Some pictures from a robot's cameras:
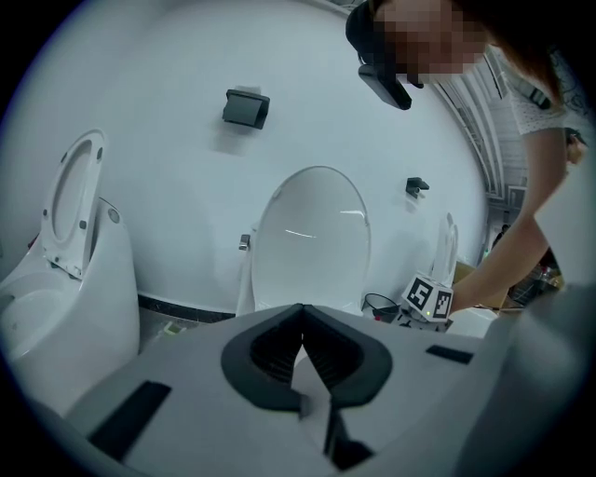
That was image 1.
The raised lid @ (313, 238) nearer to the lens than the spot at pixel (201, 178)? Yes
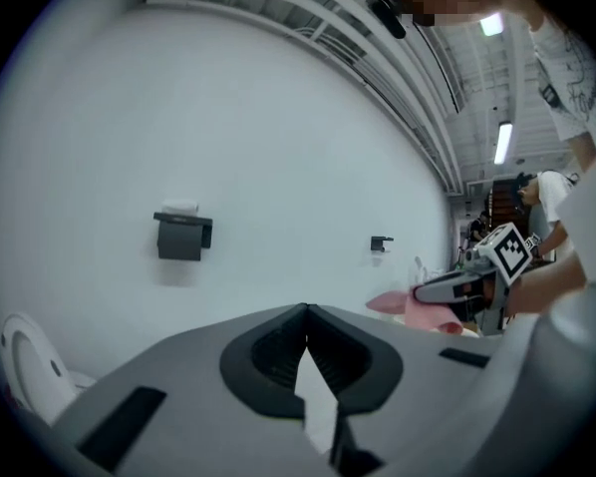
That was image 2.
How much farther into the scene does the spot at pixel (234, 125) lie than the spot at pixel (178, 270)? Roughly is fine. 69 millimetres
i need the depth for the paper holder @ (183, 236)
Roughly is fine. 385 millimetres
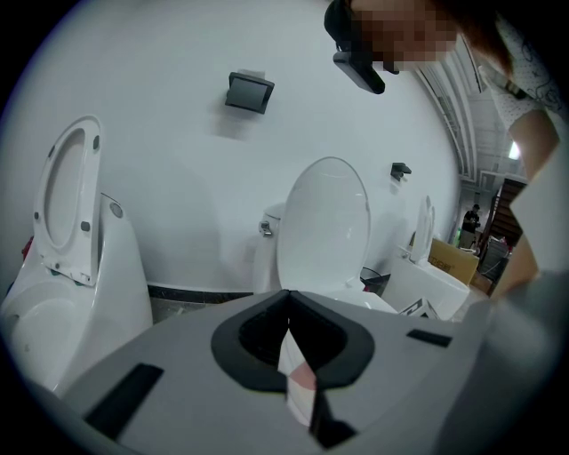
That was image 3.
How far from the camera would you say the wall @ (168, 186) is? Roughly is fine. 441 millimetres
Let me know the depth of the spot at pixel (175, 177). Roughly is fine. 443 millimetres
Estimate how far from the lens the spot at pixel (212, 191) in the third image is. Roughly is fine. 513 millimetres
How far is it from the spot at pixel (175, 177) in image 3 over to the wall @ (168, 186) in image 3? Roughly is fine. 49 millimetres
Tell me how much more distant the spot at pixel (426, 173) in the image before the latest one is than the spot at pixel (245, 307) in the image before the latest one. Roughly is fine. 1343 millimetres
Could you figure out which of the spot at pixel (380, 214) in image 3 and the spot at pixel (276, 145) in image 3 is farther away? The spot at pixel (380, 214) in image 3
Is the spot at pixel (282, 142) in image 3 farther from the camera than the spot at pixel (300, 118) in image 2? No
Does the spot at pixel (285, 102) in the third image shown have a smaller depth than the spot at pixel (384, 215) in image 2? Yes
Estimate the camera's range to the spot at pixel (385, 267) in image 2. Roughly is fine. 1108 millimetres
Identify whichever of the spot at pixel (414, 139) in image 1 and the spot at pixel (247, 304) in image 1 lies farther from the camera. The spot at pixel (414, 139) in image 1
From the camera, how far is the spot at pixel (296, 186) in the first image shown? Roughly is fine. 351 millimetres
